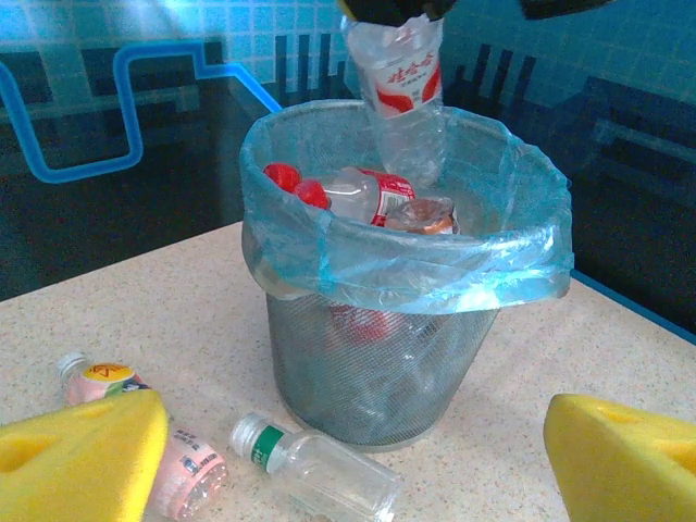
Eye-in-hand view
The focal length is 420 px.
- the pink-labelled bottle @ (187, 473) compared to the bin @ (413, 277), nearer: bin
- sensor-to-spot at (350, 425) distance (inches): 15.9
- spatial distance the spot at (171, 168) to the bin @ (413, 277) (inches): 19.3
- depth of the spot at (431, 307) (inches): 10.3
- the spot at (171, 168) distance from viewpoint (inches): 24.2
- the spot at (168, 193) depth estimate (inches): 24.9
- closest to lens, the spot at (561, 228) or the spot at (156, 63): spot at (561, 228)
